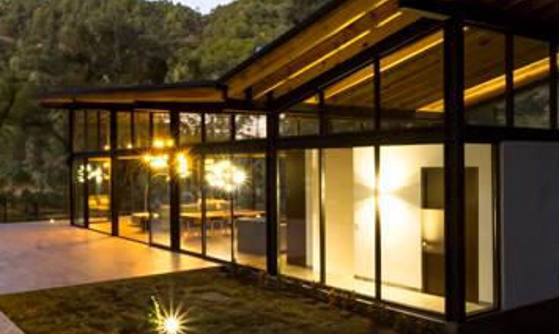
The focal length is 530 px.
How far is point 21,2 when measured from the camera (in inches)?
1328

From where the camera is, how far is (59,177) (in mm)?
25404

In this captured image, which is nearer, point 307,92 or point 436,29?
point 436,29

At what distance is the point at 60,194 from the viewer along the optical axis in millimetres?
24404

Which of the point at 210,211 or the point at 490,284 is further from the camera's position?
the point at 210,211

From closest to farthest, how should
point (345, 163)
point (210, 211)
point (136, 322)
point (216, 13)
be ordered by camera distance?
point (136, 322), point (345, 163), point (210, 211), point (216, 13)

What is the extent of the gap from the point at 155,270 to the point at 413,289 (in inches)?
195

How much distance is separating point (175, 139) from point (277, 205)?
3823mm

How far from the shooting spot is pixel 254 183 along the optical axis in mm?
10172

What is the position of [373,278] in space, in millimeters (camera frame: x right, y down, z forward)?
(1328, 1602, 7880)

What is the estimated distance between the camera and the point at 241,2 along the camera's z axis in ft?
110

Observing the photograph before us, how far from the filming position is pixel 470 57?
23.1 ft

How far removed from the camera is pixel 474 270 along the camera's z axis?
704 centimetres

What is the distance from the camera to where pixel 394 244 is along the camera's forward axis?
7.62 metres

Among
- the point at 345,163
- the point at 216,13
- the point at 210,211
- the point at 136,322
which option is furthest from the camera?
the point at 216,13

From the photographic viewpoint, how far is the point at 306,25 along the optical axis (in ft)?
23.5

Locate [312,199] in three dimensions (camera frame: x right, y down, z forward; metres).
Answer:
(0.50, 0.52, 8.74)

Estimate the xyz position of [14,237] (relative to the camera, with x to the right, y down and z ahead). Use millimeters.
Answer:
(-7367, 1952, 13994)

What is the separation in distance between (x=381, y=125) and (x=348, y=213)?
4.71ft

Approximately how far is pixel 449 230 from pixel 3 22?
31312 mm

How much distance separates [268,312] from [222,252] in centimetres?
345

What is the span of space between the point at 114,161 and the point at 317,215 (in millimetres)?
7924
